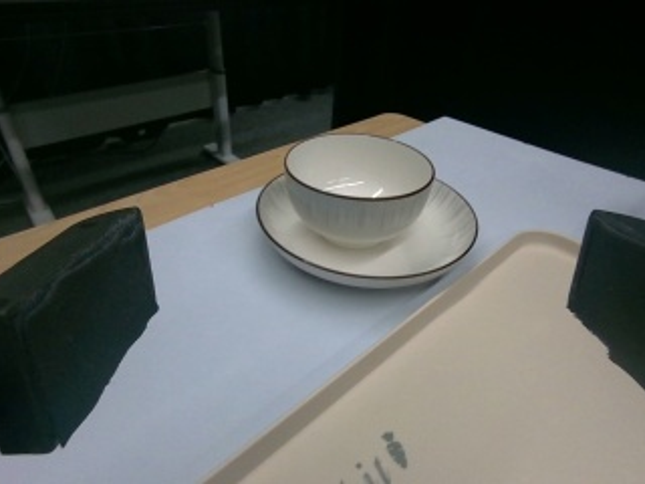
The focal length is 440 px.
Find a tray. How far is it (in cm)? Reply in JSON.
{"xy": [488, 398], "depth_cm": 25.3}
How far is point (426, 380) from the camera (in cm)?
26.0
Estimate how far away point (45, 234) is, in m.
0.388
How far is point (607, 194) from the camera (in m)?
0.474
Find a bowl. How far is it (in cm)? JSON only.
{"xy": [357, 176], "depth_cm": 38.8}
